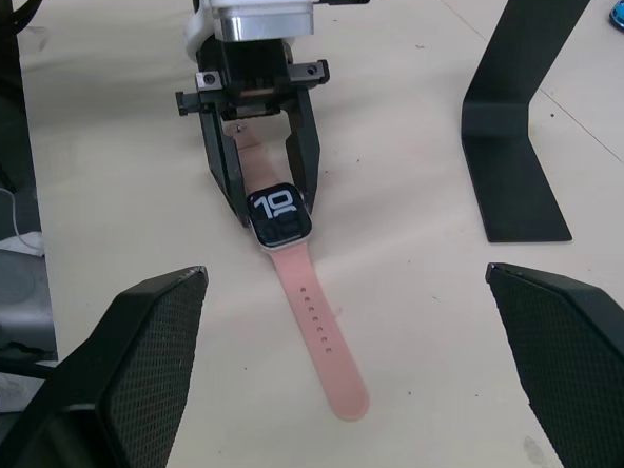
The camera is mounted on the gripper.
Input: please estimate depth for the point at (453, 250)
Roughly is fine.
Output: ~0.26 m
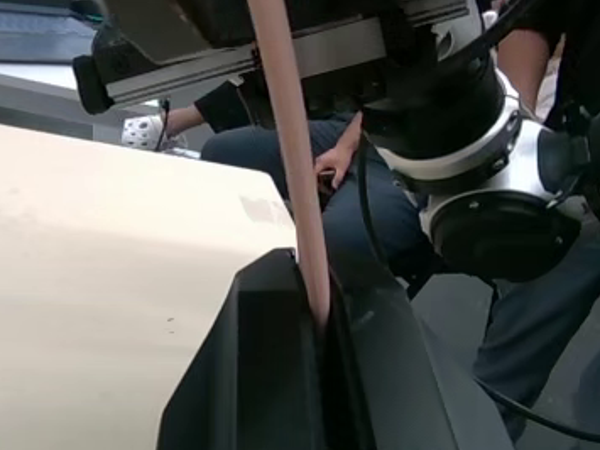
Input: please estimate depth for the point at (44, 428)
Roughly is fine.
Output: ~0.30 m
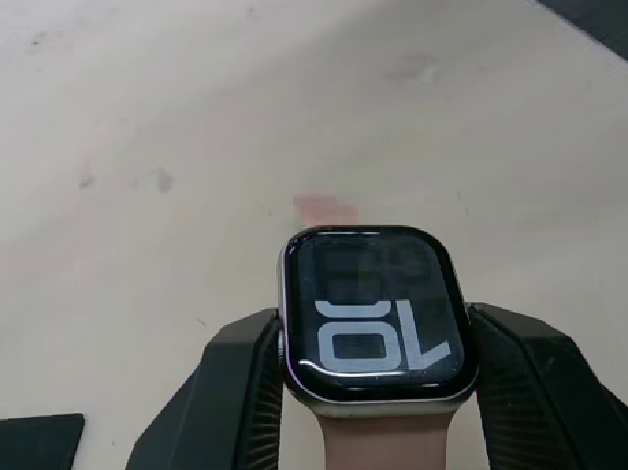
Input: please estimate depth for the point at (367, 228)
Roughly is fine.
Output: ~0.11 m
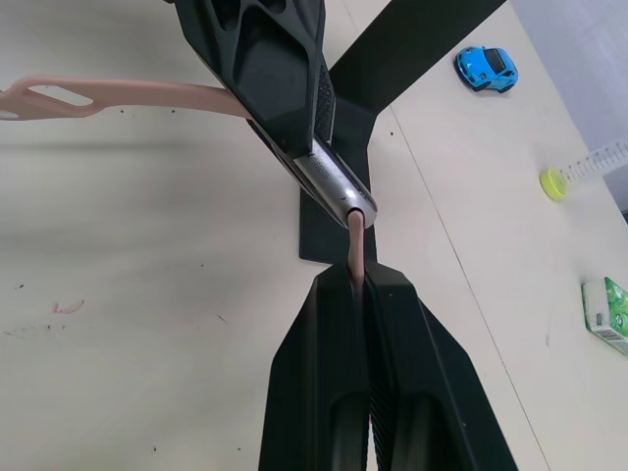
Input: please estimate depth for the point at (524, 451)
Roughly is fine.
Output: ~0.27 m
